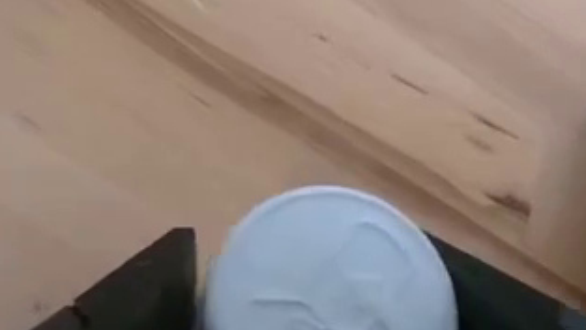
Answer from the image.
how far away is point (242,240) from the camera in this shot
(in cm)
8.1 cm
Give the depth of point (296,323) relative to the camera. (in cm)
7.7 cm
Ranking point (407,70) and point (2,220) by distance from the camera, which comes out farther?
Point (407,70)
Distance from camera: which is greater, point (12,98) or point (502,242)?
Point (502,242)
